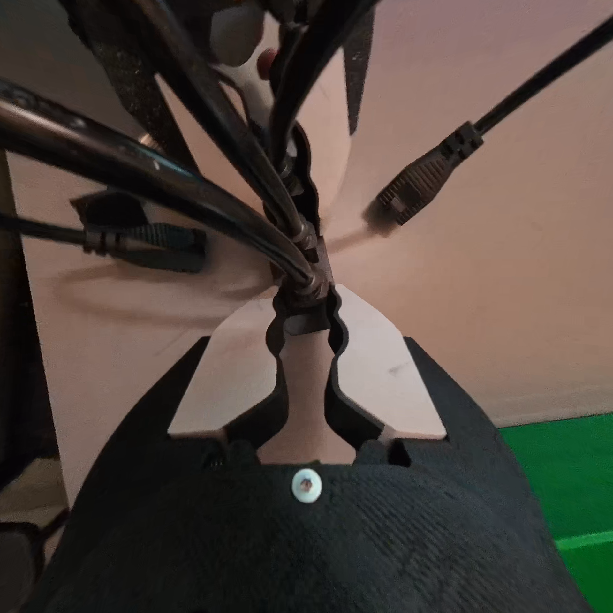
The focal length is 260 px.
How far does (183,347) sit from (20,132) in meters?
0.185

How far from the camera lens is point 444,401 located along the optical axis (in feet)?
0.233

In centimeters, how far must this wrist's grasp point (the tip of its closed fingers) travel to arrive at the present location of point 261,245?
7.4

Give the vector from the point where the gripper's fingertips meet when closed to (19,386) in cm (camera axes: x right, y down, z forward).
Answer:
(-24.7, 7.7, 7.7)

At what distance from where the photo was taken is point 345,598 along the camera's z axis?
38mm

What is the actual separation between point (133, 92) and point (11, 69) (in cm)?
20.9

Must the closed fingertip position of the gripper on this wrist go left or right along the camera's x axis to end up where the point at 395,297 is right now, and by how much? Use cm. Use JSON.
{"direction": "right", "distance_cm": 7.0}

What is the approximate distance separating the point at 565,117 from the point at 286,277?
26.8cm

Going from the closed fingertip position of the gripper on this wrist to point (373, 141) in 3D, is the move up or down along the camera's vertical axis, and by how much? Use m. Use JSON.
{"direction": "up", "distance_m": 0.119}

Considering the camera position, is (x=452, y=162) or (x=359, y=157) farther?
(x=359, y=157)

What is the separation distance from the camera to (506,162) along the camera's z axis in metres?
0.201

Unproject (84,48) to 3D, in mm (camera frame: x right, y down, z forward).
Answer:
(-163, -189, 189)

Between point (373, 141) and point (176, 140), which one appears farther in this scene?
point (373, 141)

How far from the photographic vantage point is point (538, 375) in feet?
0.674

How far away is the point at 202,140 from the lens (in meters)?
0.104

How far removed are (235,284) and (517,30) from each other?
0.293 metres

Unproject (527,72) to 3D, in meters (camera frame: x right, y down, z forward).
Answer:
(0.172, -0.182, 0.200)

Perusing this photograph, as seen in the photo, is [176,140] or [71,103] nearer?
[176,140]

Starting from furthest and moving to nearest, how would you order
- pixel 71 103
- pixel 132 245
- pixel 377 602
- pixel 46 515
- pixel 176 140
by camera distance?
pixel 46 515 → pixel 71 103 → pixel 132 245 → pixel 176 140 → pixel 377 602

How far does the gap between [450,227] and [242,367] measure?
197 mm

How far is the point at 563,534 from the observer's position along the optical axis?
0.104 meters

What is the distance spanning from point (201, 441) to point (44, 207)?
0.238 metres

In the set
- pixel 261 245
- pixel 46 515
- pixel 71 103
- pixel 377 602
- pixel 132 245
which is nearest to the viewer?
pixel 377 602

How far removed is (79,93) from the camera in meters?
0.190

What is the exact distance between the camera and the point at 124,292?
195 millimetres

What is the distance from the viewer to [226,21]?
0.101 metres

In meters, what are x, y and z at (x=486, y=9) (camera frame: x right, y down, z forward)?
(0.138, -0.228, 0.197)
